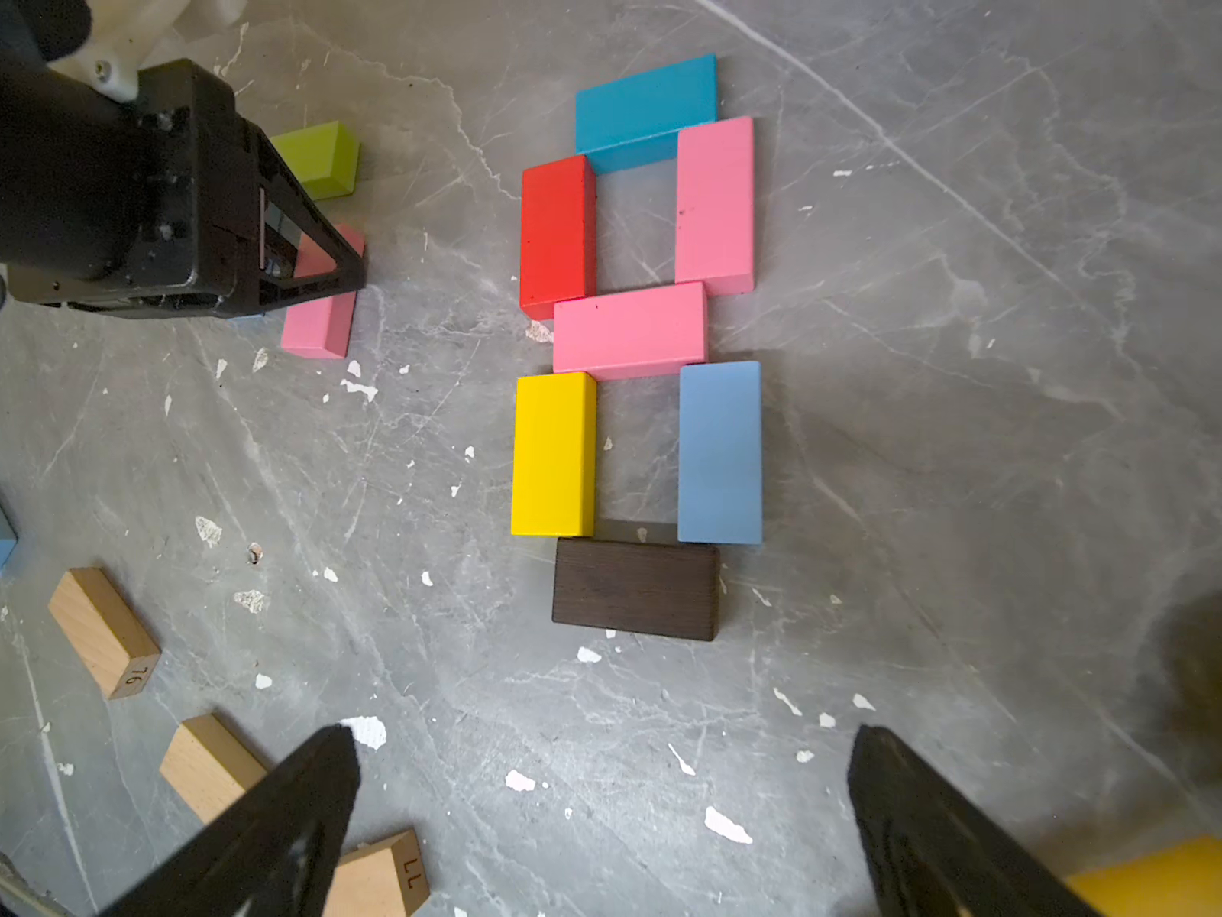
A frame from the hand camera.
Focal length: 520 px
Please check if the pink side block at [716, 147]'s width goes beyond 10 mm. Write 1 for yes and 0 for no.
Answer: 1
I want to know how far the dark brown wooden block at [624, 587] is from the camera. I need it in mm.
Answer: 185 mm
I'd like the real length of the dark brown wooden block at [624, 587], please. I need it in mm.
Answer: 58 mm
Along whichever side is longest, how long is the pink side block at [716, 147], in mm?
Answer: 62 mm
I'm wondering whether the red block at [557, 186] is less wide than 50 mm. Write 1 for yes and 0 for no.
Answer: 1
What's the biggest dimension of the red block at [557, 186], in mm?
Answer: 58 mm
